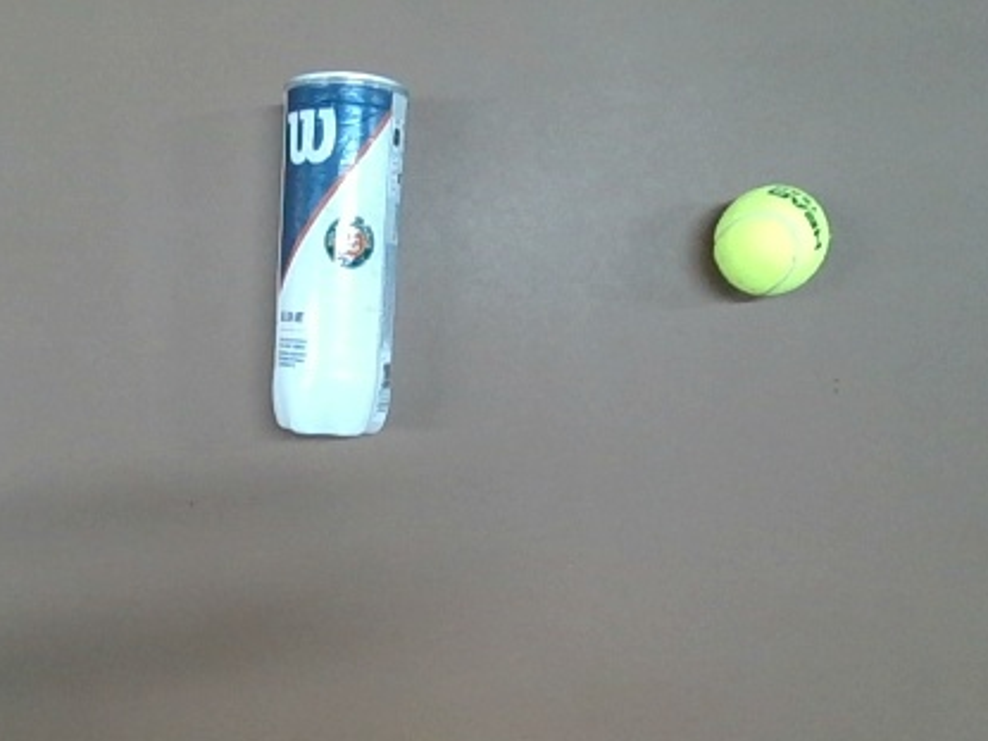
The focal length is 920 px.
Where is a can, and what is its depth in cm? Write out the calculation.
Position in the image: (344, 117)
Edge pixels: (331, 435), (346, 73)
Size in pixels = sqrt((346 - 331)**2 + (435 - 73)**2) = 362 px
Physical size ~ 20.9 cm
Depth = focal length * physical size / size in pixels = 920 * 20.9 / 362 = 53.1 cm
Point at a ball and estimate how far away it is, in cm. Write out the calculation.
Position in the image: (772, 237)
Edge pixels: (715, 239), (829, 239)
Size in pixels = 829 - 715 = 114 px
Physical size ~ 6.7 cm
Depth = focal length * physical size / size in pixels = 920 * 6.7 / 114 = 54.1 cm
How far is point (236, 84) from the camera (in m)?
0.592
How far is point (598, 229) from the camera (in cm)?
60.7
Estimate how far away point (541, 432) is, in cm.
63.1
